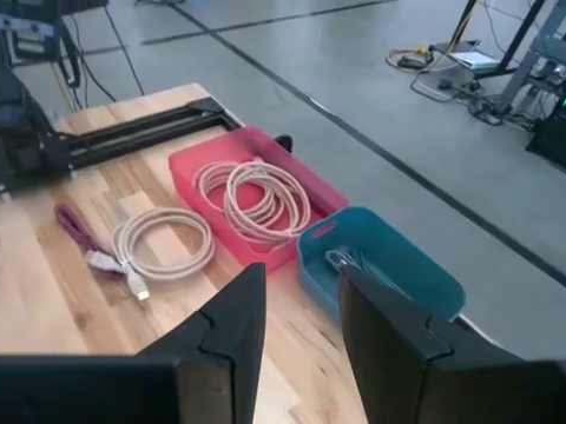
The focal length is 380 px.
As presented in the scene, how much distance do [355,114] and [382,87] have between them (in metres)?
0.534

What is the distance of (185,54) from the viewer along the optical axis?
3.092 metres

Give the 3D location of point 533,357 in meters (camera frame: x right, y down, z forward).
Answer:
(0.992, 0.578, 1.548)

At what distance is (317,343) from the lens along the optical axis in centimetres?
49.7

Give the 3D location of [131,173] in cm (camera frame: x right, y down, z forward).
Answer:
(-27.1, -6.8, 67.3)

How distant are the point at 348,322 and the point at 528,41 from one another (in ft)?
13.245

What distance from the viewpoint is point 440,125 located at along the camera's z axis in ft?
9.100

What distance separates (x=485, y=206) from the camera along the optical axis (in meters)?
2.180

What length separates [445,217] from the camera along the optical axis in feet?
6.813

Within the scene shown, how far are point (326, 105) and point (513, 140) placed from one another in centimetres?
133.0

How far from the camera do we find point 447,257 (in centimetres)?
187.3

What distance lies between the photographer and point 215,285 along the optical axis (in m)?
0.536

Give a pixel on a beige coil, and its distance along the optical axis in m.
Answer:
[163, 240], 0.579 m

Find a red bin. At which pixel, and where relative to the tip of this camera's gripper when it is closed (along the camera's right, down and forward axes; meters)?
(185, 171), offset (-0.173, -0.089, 0.542)

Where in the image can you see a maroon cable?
[79, 227]

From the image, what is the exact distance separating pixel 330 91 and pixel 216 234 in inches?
101.63

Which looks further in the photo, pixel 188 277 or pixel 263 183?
pixel 263 183

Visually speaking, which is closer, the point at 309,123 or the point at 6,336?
the point at 6,336

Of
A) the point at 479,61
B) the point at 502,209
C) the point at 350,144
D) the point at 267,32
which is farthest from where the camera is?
the point at 267,32

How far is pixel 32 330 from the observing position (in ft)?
1.491

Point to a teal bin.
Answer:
[420,265]
